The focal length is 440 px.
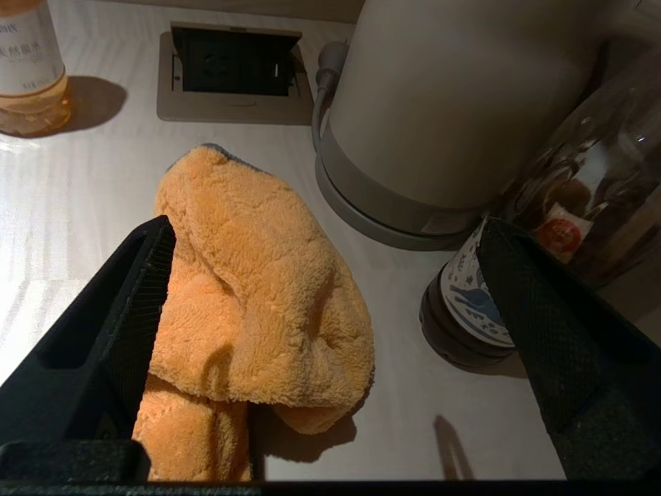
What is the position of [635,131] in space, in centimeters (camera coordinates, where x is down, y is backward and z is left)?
(-4.0, -16.1, -10.5)

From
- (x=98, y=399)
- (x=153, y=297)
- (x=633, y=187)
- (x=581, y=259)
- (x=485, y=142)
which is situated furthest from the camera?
(x=485, y=142)

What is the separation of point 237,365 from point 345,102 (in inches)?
7.65

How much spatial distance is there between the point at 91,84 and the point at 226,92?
112 millimetres

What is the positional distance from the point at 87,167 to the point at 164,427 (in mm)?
214

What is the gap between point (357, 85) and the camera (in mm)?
277

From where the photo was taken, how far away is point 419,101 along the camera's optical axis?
24.9 cm

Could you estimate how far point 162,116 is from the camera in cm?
35.2

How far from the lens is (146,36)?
1.353 ft

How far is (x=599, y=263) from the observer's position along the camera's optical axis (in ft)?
0.622

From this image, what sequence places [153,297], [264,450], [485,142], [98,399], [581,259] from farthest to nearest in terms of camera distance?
[485,142], [264,450], [581,259], [153,297], [98,399]

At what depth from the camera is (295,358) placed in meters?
0.161

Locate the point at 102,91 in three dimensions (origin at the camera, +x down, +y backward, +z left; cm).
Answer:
(-13.0, -35.4, 19.0)

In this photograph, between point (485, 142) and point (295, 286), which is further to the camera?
point (485, 142)

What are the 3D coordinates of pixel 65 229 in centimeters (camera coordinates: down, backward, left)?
(-1.2, -27.2, 17.1)

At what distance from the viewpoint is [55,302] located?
0.243 meters

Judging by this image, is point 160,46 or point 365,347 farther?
point 160,46

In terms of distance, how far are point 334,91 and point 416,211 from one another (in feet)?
0.542

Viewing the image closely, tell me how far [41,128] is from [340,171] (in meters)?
0.220

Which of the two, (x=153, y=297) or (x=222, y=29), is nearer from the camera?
(x=153, y=297)

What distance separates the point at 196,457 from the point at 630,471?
153 millimetres

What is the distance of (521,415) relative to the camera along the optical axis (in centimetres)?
27.6

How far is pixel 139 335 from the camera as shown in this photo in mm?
94
